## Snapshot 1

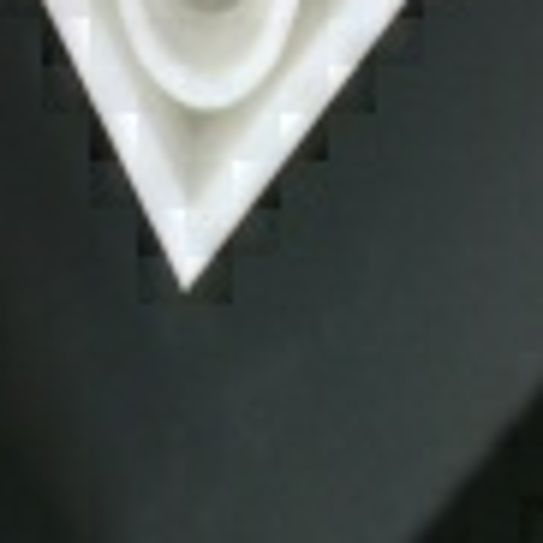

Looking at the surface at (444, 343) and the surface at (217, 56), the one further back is the surface at (444, 343).
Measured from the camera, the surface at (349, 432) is 20.6 cm away.
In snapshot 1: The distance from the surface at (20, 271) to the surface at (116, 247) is 2.0 cm.
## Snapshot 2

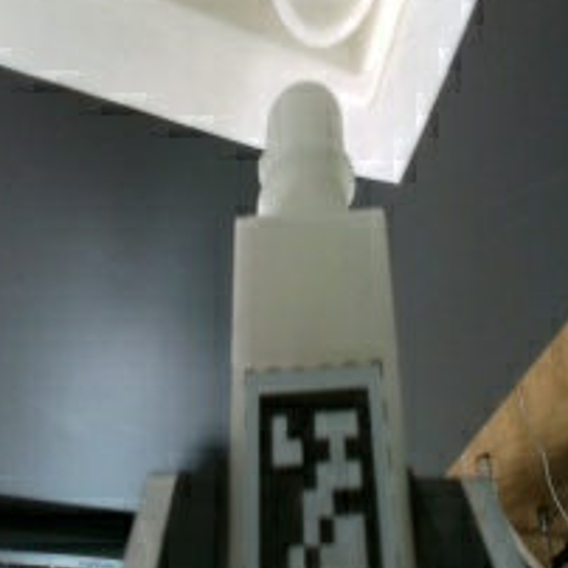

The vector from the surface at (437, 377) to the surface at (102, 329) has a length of 20.8 cm.
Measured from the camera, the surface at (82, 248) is 22.5 cm away.
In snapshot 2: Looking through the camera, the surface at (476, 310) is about 25.6 cm away.
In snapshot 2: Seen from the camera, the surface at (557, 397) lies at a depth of 192.5 cm.
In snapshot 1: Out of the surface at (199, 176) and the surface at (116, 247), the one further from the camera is the surface at (116, 247).
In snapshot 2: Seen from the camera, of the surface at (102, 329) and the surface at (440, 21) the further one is the surface at (102, 329).
